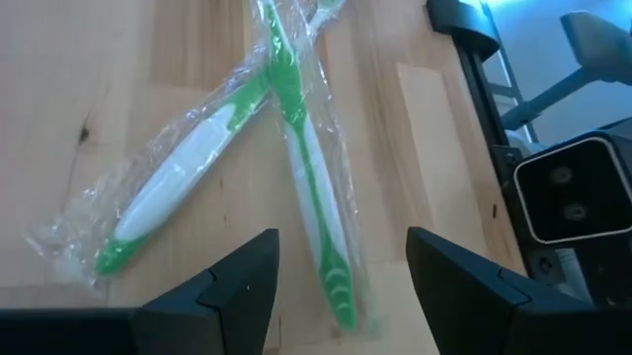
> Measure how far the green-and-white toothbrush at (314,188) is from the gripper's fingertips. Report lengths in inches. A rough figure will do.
roughly 1in
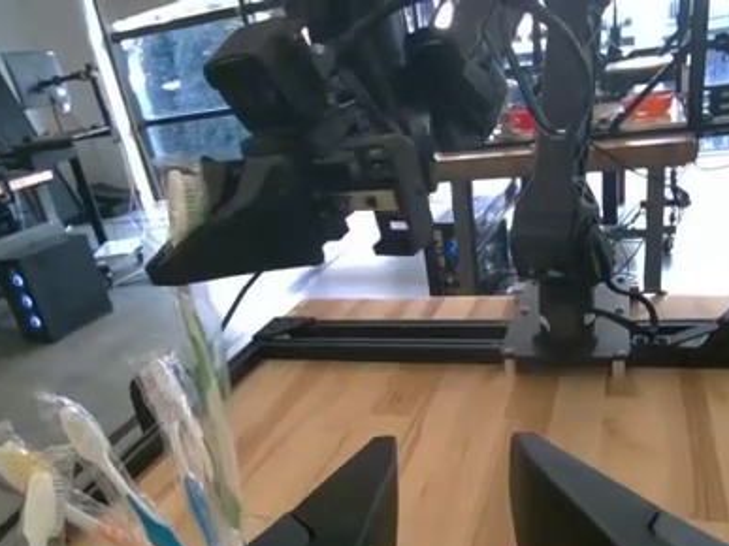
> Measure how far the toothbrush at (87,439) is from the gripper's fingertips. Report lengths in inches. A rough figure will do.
roughly 10in
